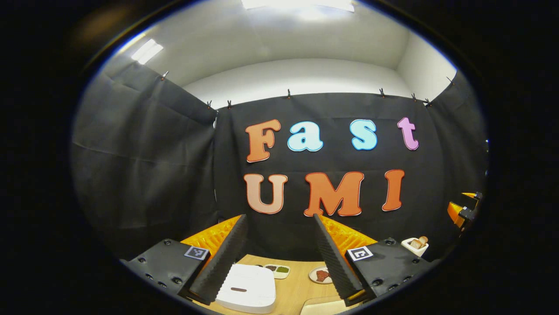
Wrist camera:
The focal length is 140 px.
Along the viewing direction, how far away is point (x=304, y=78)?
134.3 cm
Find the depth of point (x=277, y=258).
77.6 cm
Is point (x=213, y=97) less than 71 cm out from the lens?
no
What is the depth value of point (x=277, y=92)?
126.8 cm
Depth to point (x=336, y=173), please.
80.7 cm
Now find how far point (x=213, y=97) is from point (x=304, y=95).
122.5 cm
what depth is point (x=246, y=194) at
96.9 cm
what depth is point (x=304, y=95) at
104.1 cm
